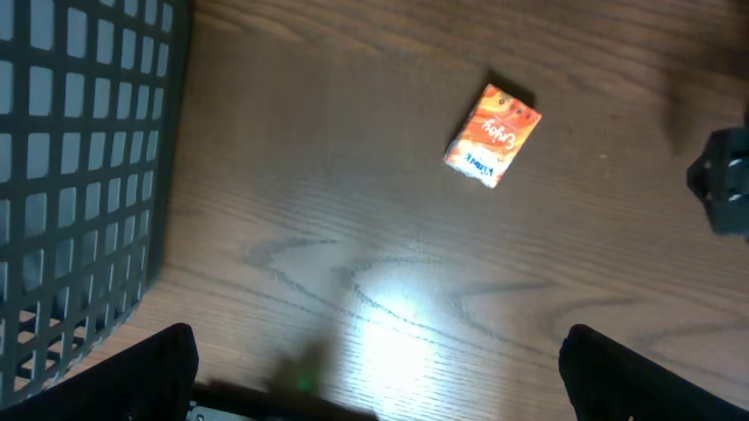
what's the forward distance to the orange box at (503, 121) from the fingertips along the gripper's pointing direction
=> About 24.5 cm.
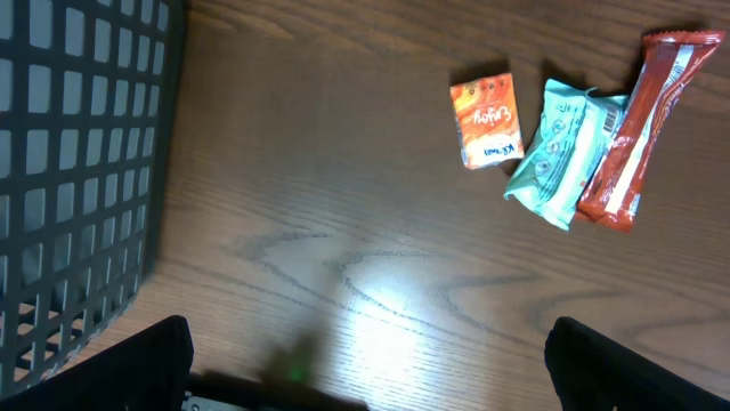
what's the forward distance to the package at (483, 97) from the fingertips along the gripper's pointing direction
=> About 25.2 cm.
